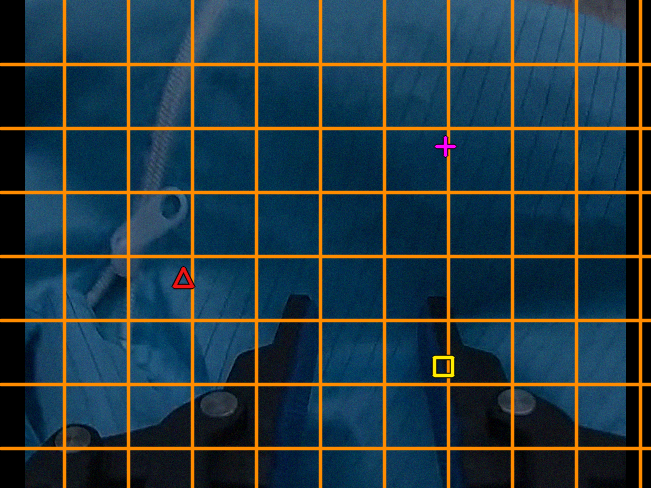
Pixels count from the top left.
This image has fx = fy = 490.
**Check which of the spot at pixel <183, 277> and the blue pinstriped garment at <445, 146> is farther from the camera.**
the spot at pixel <183, 277>

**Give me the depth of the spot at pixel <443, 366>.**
about 9.5 cm

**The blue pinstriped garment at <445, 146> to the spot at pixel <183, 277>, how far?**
about 8.5 cm

